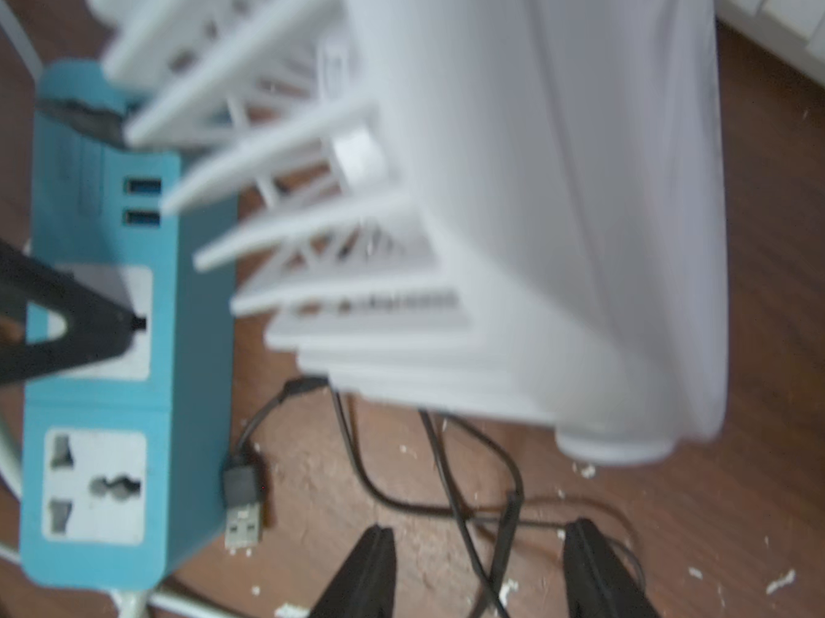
Operator: In gripper coordinates, how is the strip at <113, 387> offset from the fingertips?
Robot: 115 millimeters left, 8 millimeters up, 46 millimeters forward.
Operator: Work out how far the loose USB plug at <244, 495> is from the camera's viewpoint.
Robot: About 159 millimeters.
Operator: What's the left-right separation from the fingertips to the loose USB plug at <244, 495>?
Robot: 87 millimeters left.
